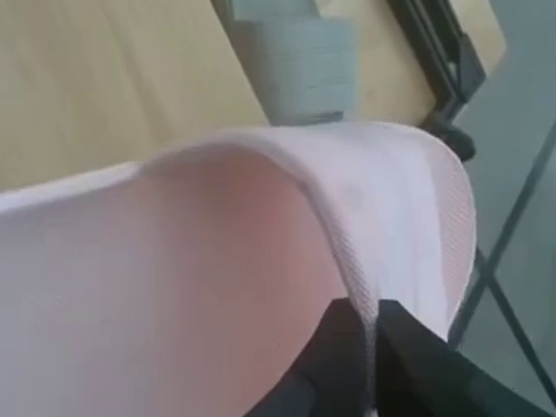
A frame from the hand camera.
Say which is nearer to the lens: the surface at (498, 102) or the surface at (463, 104).
The surface at (463, 104).

i need the depth for the surface at (58, 104)
A rough figure will do.
19 centimetres.

Depth to the surface at (256, 75), please. A rough figure will do.
38 centimetres.

How far is the surface at (15, 86) away from the surface at (256, 75)? A rough figure will do.
22 centimetres.

how far apart the surface at (498, 102) and the surface at (104, 120)
A rough figure will do.
234 centimetres.

